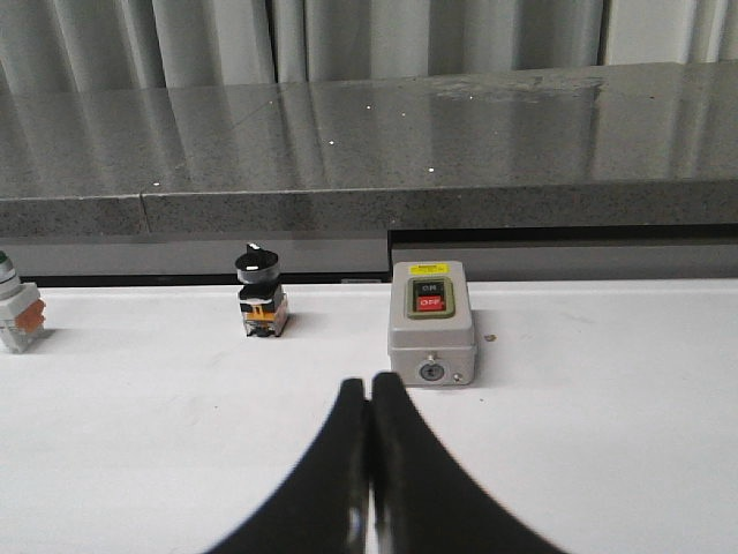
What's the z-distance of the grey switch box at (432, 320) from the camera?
About 385 mm from the camera.
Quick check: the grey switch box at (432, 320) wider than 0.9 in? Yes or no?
yes
